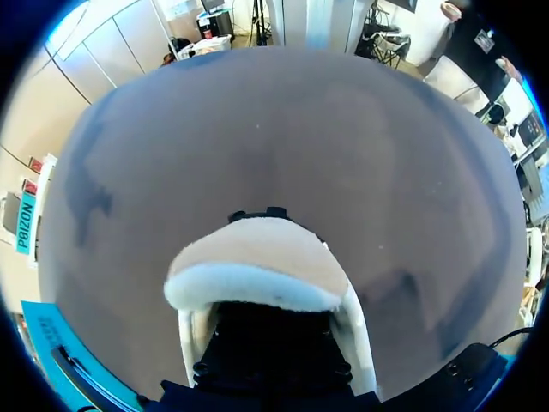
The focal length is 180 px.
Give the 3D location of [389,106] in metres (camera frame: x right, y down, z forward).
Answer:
(0.167, -0.149, 0.190)

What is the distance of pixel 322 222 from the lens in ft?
0.503

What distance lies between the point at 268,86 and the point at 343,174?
16.2 cm

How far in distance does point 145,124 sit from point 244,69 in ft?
0.597

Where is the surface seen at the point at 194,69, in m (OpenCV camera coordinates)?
(-0.153, -0.274, 0.248)

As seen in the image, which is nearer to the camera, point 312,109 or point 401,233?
point 401,233

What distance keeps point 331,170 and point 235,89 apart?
17.7 cm

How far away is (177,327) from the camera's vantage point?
0.133 metres

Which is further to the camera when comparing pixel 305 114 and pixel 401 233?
pixel 305 114

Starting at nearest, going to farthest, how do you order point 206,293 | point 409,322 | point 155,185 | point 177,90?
point 206,293
point 409,322
point 155,185
point 177,90

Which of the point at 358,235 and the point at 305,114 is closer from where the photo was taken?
the point at 358,235

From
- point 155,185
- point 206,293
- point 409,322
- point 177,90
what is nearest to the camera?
point 206,293

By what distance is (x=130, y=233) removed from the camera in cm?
16.3

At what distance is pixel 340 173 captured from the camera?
16.5 cm

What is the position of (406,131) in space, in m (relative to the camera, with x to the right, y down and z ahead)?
(0.177, -0.105, 0.177)

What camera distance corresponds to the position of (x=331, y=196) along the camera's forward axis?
15.9cm

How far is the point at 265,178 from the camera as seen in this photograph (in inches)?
6.63

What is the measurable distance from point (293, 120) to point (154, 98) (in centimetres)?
26.6

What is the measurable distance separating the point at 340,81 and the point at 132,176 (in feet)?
1.058

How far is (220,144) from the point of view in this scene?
184 mm

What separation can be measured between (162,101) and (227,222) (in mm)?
253

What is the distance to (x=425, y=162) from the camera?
0.536 feet

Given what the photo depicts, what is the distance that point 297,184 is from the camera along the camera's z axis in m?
0.165
